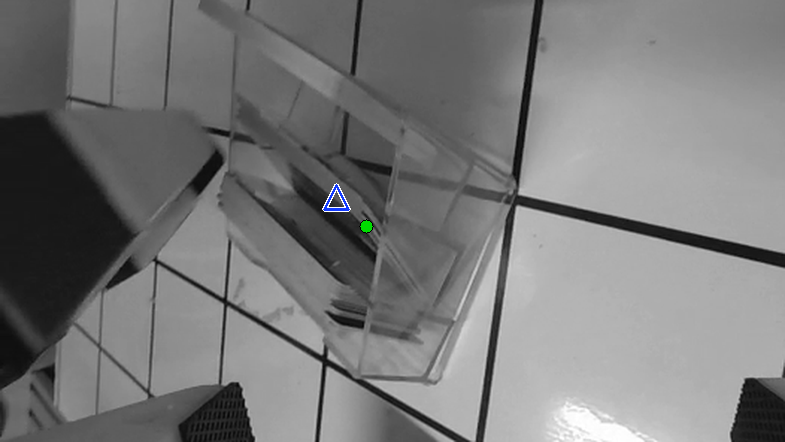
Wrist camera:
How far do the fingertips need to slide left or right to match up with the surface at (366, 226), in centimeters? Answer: left 3.9
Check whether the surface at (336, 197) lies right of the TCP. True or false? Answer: False.
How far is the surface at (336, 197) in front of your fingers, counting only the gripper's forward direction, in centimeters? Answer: 11.4
